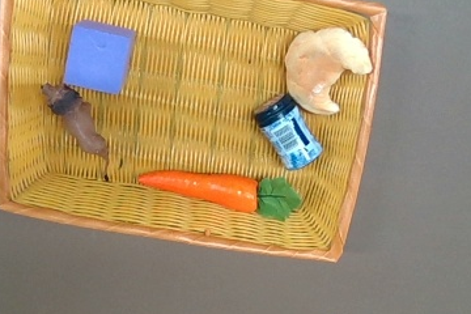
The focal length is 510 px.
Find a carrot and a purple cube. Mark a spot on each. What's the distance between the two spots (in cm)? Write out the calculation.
Carrot: at (236, 192), depth ≈ 57.7 cm
Purple cube: at (98, 46), depth ≈ 51.5 cm
Difference in the image plane ≈ 21.1 cm
Depth difference = 57.7 - 51.5 = 6.2 cm
Total distance = √(difference in the image plane² + depth difference²) = √(21.1² + 6.2²) = 22.0 cm
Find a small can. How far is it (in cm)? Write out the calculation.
Position in the image: (279, 118)
Edges: (269, 100), (306, 163)
Span in the image = √((306 - 269)² + (163 - 100)²) = 73 px
Physical span ≈ 8.0 cm
Distance = focal length · physical span / span in the image = 510 · 8.0 / 73 = 55.9 cm
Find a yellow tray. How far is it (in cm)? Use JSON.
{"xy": [212, 35], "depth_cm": 56.7}
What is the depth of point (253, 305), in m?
0.638
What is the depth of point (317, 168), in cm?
58.6
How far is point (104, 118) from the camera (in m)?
0.588
